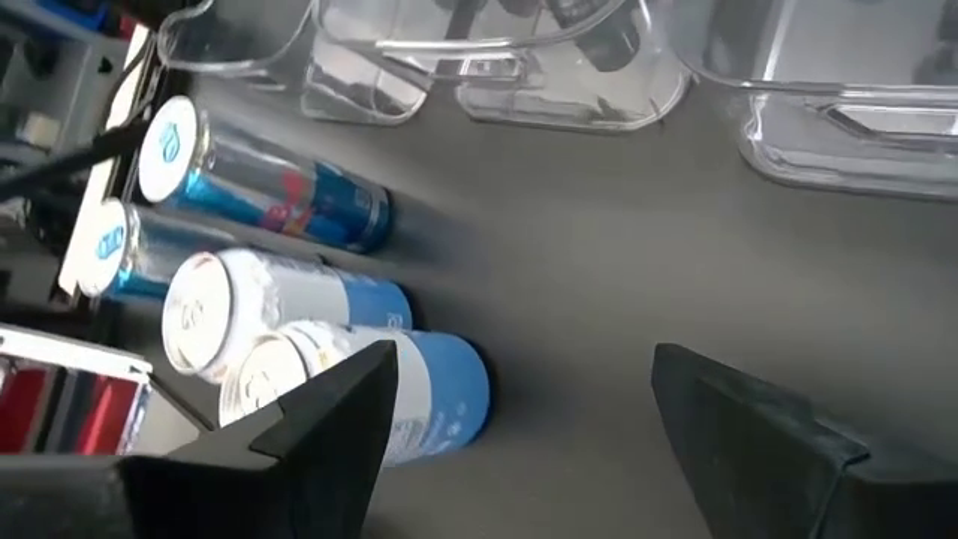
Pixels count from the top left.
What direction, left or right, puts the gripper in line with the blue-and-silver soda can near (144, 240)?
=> Left
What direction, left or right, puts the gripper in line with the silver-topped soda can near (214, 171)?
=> Left
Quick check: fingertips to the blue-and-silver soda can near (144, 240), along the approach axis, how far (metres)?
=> Approx. 0.149 metres
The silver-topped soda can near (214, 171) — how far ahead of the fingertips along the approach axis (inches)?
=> Approx. 5.5 inches
